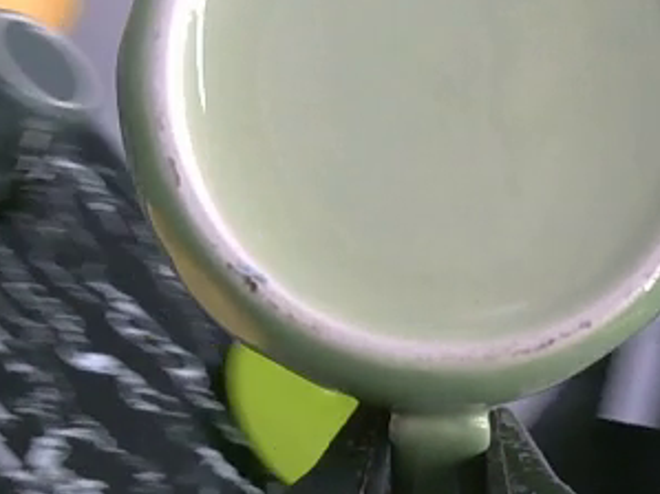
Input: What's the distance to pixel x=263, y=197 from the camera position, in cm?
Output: 10.5 cm
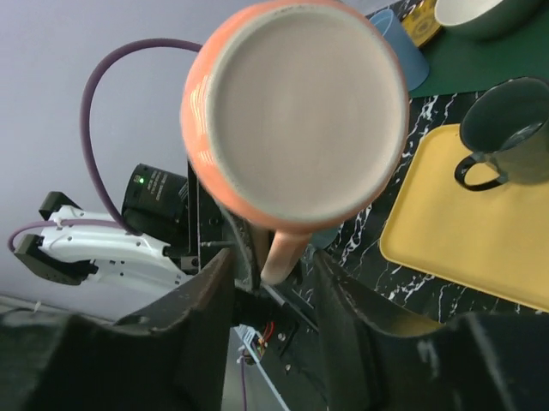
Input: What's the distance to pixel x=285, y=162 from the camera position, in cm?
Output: 10.5 cm
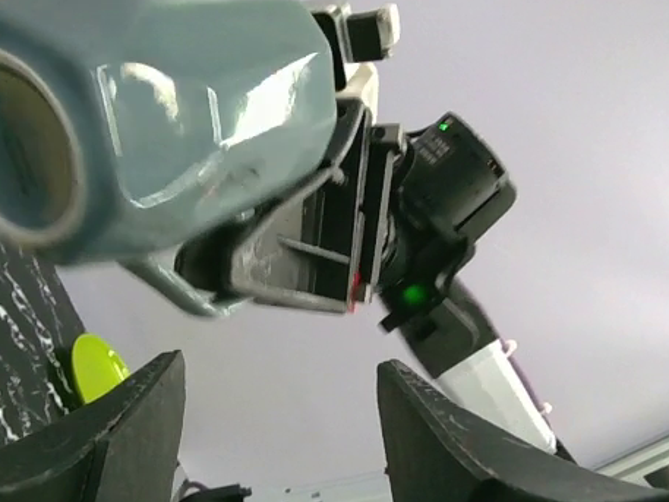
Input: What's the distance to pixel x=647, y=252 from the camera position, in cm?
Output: 83.1 cm
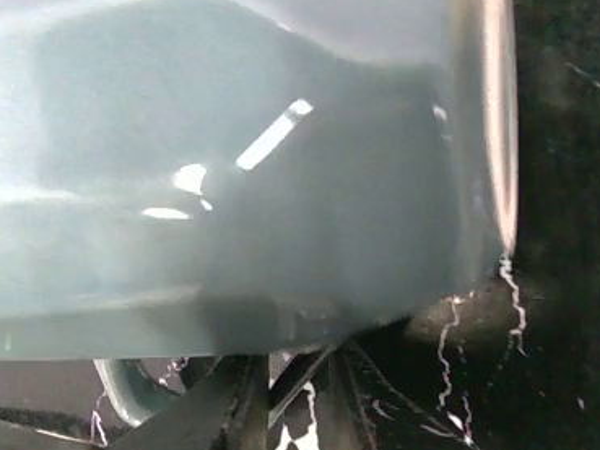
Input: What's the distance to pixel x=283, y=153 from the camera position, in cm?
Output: 8.3 cm
